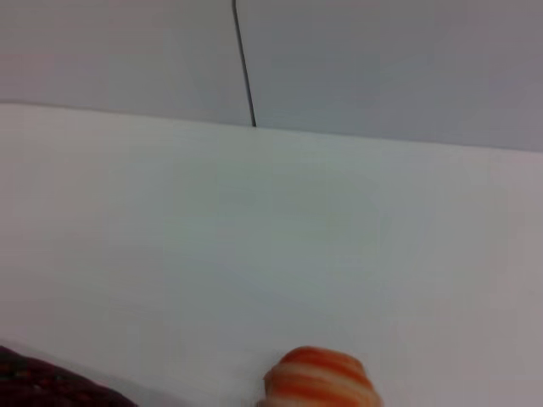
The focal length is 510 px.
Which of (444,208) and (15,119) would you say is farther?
(15,119)

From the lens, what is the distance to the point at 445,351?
0.305 meters

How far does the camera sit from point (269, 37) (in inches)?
16.22

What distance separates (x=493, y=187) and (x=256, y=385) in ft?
0.773

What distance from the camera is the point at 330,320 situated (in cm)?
32.8

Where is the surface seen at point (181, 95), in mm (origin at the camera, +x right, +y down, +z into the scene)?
(-91, -104, 488)

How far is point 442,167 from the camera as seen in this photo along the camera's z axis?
16.59 inches

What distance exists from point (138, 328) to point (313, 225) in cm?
14.5

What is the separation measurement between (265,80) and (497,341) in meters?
0.272

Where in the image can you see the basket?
(42, 384)

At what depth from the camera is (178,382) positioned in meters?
0.307

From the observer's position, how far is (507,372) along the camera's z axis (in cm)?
29.2

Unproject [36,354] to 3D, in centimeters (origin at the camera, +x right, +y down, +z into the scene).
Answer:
(-15.4, 9.6, 33.1)

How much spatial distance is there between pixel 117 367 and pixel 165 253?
0.301 ft

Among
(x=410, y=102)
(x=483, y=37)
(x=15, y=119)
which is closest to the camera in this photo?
(x=483, y=37)

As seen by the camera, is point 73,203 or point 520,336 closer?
point 520,336

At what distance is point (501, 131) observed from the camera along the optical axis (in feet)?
1.358

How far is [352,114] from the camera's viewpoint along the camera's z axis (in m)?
0.444
